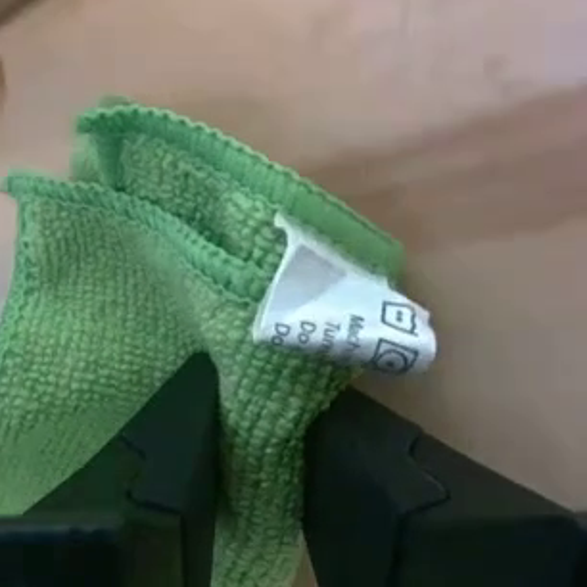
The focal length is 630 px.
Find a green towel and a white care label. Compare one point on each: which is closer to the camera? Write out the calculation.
Green towel: pixel (150, 244), depth ≈ 10.9 cm
White care label: pixel (336, 315), depth ≈ 8.2 cm
Depths: 8.2 < 10.9
Closer to the camera: white care label
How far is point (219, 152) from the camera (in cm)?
10.0
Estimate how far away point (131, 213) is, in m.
0.11
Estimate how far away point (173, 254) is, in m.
0.10
